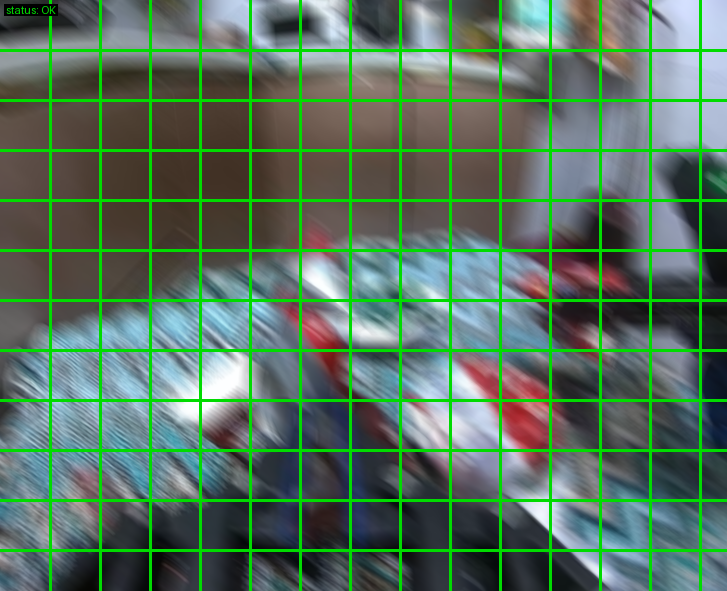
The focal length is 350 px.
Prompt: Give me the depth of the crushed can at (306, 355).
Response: It's 12 cm away.

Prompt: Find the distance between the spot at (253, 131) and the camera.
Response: 93 cm from the camera.

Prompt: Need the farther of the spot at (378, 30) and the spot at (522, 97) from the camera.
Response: The spot at (378, 30).

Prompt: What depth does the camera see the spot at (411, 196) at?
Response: 117 cm from the camera.

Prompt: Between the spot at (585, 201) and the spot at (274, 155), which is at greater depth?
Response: the spot at (274, 155)

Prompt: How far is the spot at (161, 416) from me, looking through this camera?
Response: It's 21 cm away.

